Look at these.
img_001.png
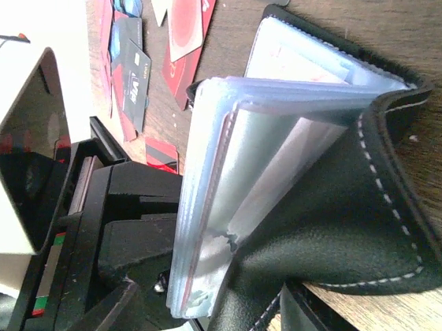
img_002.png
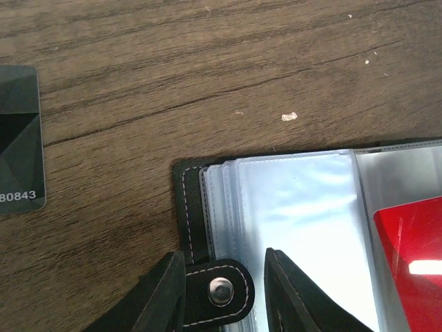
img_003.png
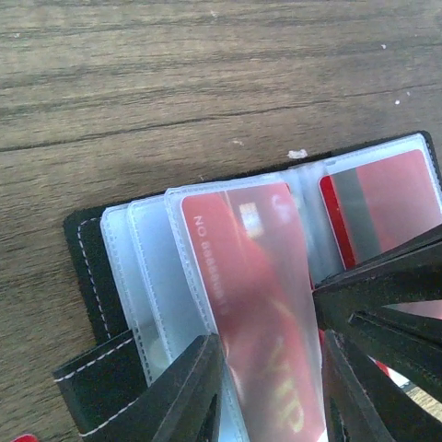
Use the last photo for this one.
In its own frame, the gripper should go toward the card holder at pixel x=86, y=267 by 0.059 m to the left and 0.012 m up.
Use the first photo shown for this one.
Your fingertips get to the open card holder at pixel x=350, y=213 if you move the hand 0.032 m to the right, 0.037 m up and 0.010 m back.
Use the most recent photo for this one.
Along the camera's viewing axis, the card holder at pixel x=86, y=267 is 0.113 m out.
